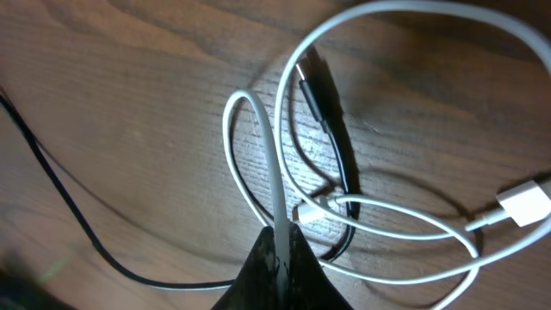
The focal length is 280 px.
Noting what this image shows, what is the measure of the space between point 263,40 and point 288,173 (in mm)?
63

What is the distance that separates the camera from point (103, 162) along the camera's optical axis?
19.7 centimetres

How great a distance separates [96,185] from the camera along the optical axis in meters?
0.21

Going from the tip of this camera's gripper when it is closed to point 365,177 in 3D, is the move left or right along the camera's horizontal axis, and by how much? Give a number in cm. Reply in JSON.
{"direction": "right", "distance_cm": 4.4}

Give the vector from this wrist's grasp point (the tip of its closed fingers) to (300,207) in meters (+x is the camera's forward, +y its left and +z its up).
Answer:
(0.056, -0.015, 0.006)

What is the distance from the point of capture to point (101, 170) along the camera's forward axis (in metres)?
0.20

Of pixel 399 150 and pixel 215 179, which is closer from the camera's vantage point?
pixel 399 150

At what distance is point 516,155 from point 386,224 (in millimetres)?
61

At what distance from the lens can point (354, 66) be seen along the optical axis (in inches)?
4.33

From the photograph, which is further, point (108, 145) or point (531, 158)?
point (108, 145)

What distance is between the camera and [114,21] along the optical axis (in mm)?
139

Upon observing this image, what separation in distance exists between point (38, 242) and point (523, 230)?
0.42 metres

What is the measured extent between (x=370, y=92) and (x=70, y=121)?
19.3 cm

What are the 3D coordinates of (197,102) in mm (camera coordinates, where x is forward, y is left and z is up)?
(144, 39, 27)

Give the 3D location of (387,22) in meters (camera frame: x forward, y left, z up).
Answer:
(0.099, -0.041, 0.047)

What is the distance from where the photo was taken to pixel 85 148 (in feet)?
0.65

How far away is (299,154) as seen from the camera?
13.7 cm

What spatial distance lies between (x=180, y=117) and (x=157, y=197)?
0.235ft

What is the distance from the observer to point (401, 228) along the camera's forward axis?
0.14 meters

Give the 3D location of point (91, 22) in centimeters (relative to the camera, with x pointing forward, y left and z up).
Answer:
(14.4, 9.4, 6.8)

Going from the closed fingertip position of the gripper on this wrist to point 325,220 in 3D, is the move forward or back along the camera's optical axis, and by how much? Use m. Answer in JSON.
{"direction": "forward", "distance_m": 0.056}

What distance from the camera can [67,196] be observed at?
23.6 centimetres

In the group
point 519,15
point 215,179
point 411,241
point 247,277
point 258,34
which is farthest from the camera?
point 215,179

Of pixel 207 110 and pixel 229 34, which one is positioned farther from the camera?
pixel 207 110

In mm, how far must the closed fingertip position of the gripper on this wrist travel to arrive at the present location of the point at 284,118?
63

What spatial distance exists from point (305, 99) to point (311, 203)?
0.05m

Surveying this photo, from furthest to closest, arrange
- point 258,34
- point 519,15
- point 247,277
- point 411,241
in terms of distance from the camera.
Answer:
point 411,241 → point 258,34 → point 519,15 → point 247,277
